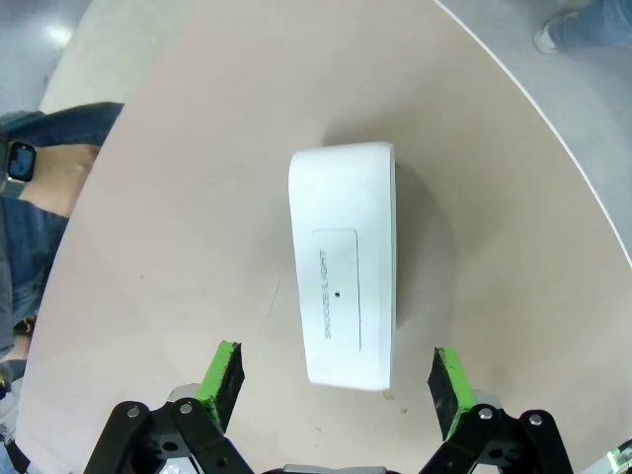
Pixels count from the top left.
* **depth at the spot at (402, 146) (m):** 0.211
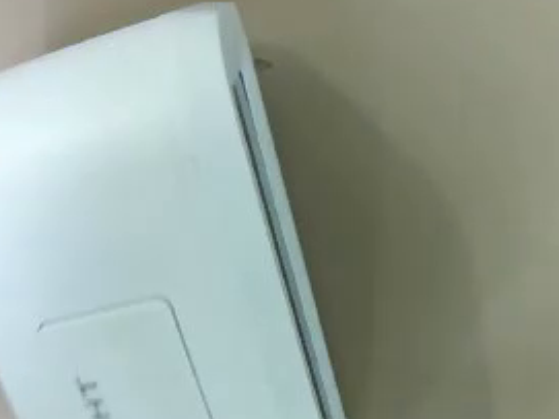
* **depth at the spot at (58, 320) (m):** 0.104
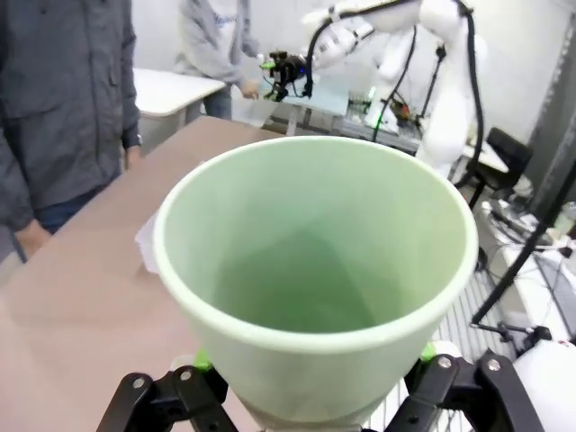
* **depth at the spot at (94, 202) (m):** 0.614
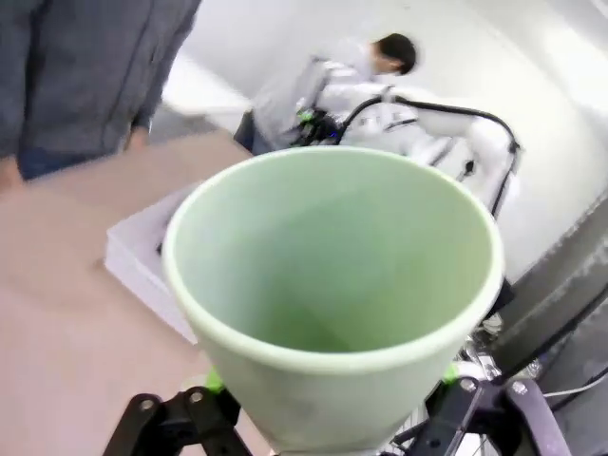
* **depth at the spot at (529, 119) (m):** 2.588
